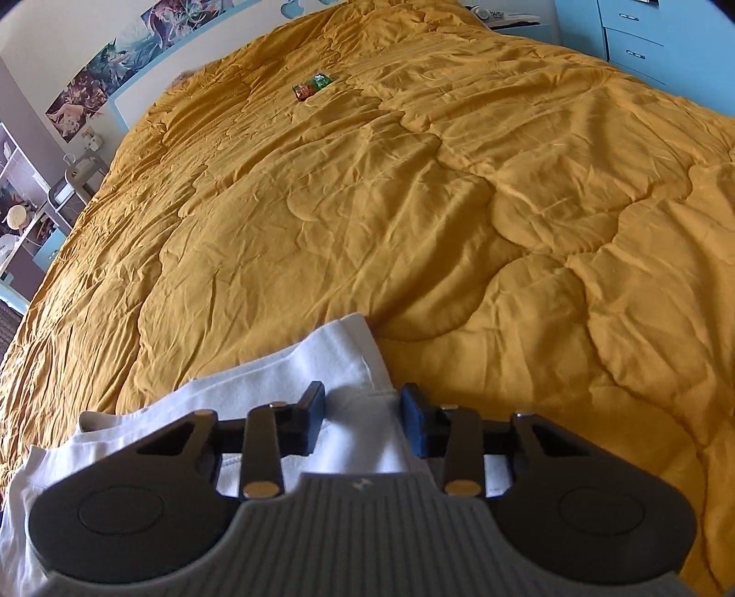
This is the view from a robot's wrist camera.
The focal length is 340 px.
Prompt: What is the direct line distance between the mustard quilt at pixel x=414, y=207 and the small wrapper at pixel x=313, y=86? Measure in inches. Digits only.
Response: 27.7

Prompt: depth of the point at x=475, y=53
Measure in inches. Digits only.
Response: 19.2

Prompt: In terms of depth, which comes first from the camera: the small wrapper at pixel x=313, y=86 or the point at x=569, y=402?
Response: point at x=569, y=402

Prompt: Give me the direct distance from the point at x=569, y=402 to the point at x=475, y=53. Measure in inches. Digits only.
Response: 25.5

